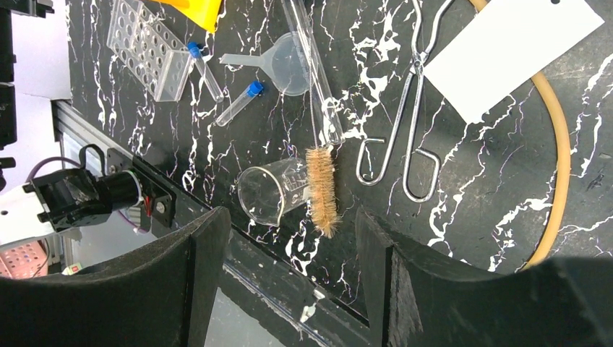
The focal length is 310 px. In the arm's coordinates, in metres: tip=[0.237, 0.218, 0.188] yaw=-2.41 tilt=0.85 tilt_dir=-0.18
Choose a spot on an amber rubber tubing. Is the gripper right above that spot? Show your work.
Amber rubber tubing: pixel (541, 83)
Going straight down, the gripper lands at: (403, 159)
Error right in the picture ≈ 0.096 m
Error up in the picture ≈ 0.066 m
Picture right, in the arm's axes = (cos(yaw), sin(yaw)) = (cos(-2.41), sin(-2.41)) = (-0.744, -0.668)
Picture up, in the arm's axes = (-sin(yaw), cos(yaw)) = (0.668, -0.744)
Move = error right × picture right + error up × picture up = 0.096 × (-0.744, -0.668) + 0.066 × (0.668, -0.744) = (-0.027, -0.113) m
New position = tip + move = (0.237, 0.218) + (-0.027, -0.113) = (0.210, 0.105) m
Length of the move = √((-0.027)² + (-0.113)²) = 0.116 m
Lined up (within 0.02 m)? 0.116 ≥ 0.02, so no
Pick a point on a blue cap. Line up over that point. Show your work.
Blue cap: pixel (256, 87)
Going straight down, the gripper lands at: (403, 159)
Error right in the picture ≈ -0.167 m
Error up in the picture ≈ 0.069 m
Picture right, in the arm's axes = (cos(yaw), sin(yaw)) = (cos(-2.41), sin(-2.41)) = (-0.744, -0.668)
Picture up, in the arm's axes = (-sin(yaw), cos(yaw)) = (0.668, -0.744)
Move = error right × picture right + error up × picture up = -0.167 × (-0.744, -0.668) + 0.069 × (0.668, -0.744) = (0.170, 0.060) m
New position = tip + move = (0.237, 0.218) + (0.170, 0.060) = (0.407, 0.278) m
Length of the move = √(0.170² + 0.060²) = 0.180 m
Lined up before moving (within 0.02 m)? 0.180 ≥ 0.02, so no
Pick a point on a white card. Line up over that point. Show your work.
White card: pixel (522, 32)
Going straight down, the gripper lands at: (403, 159)
Error right in the picture ≈ 0.080 m
Error up in the picture ≈ 0.099 m
Picture right, in the arm's axes = (cos(yaw), sin(yaw)) = (cos(-2.41), sin(-2.41)) = (-0.744, -0.668)
Picture up, in the arm's axes = (-sin(yaw), cos(yaw)) = (0.668, -0.744)
Move = error right × picture right + error up × picture up = 0.080 × (-0.744, -0.668) + 0.099 × (0.668, -0.744) = (0.007, -0.127) m
New position = tip + move = (0.237, 0.218) + (0.007, -0.127) = (0.244, 0.091) m
Length of the move = √(0.007² + (-0.127)²) = 0.127 m
Lined up before moving (within 0.02 m)? 0.127 ≥ 0.02, so no
